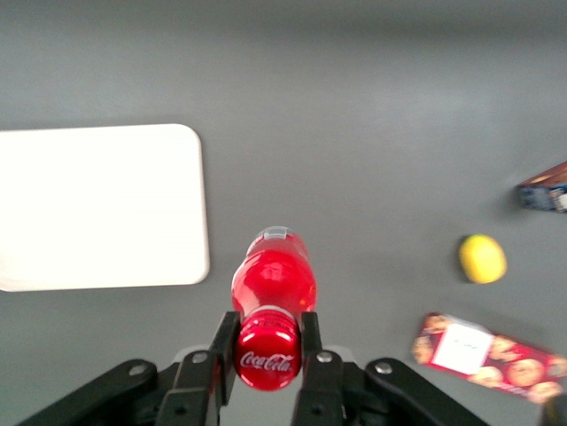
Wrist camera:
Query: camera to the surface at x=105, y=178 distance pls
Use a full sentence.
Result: The camera depth at the surface at x=105, y=178 is 51.2 cm.
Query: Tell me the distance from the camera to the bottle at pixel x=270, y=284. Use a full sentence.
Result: The distance between the camera and the bottle at pixel x=270, y=284 comes out to 15.8 cm.
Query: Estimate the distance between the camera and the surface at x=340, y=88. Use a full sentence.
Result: Seen from the camera, the surface at x=340, y=88 lies at a depth of 51.9 cm.
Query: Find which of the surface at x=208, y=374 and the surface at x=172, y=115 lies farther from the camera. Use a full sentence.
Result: Of the surface at x=208, y=374 and the surface at x=172, y=115, the more remote from the camera is the surface at x=172, y=115.
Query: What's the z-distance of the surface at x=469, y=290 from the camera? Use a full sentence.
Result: The camera depth at the surface at x=469, y=290 is 55.7 cm.
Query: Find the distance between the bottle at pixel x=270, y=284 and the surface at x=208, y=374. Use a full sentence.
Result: The 3D distance between the bottle at pixel x=270, y=284 and the surface at x=208, y=374 comes to 5.8 cm.
